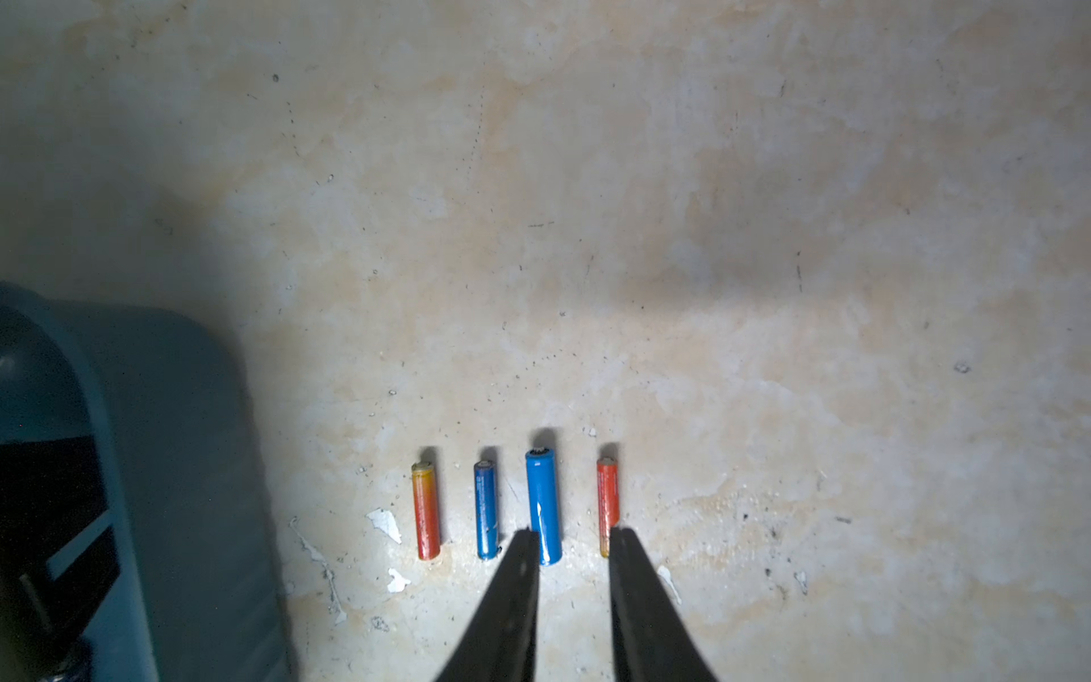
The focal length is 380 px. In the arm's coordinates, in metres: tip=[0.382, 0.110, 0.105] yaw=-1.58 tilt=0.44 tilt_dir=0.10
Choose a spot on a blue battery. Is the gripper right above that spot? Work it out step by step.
Blue battery: pixel (540, 458)
Where the gripper would land: (567, 441)
Gap right in the picture ≈ -0.012 m
Gap up in the picture ≈ -0.004 m
Picture right, in the arm's axes = (cos(yaw), sin(yaw)) = (cos(-1.58), sin(-1.58)) = (-0.009, -1.000)
Picture up, in the arm's axes = (-sin(yaw), cos(yaw)) = (1.000, -0.009)
Move = gap right × picture right + gap up × picture up = -0.012 × (-0.009, -1.000) + (-0.004) × (1.000, -0.009) = (-0.004, 0.012) m
Target = tip + move = (0.382, 0.110) + (-0.004, 0.012) = (0.378, 0.122) m
Distance to move = √((-0.004)² + 0.012²) = 0.013 m
Lined up (within 0.02 m)? 0.013 < 0.02, so yes
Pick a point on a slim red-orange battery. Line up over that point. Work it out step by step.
Slim red-orange battery: pixel (426, 505)
Where the gripper would land: (567, 441)
Gap right in the picture ≈ -0.067 m
Gap up in the picture ≈ -0.028 m
Picture right, in the arm's axes = (cos(yaw), sin(yaw)) = (cos(-1.58), sin(-1.58)) = (-0.009, -1.000)
Picture up, in the arm's axes = (-sin(yaw), cos(yaw)) = (1.000, -0.009)
Move = gap right × picture right + gap up × picture up = -0.067 × (-0.009, -1.000) + (-0.028) × (1.000, -0.009) = (-0.027, 0.067) m
Target = tip + move = (0.382, 0.110) + (-0.027, 0.067) = (0.355, 0.177) m
Distance to move = √((-0.027)² + 0.067²) = 0.072 m
Lined up before the move (within 0.02 m)? 0.072 ≥ 0.02, so no
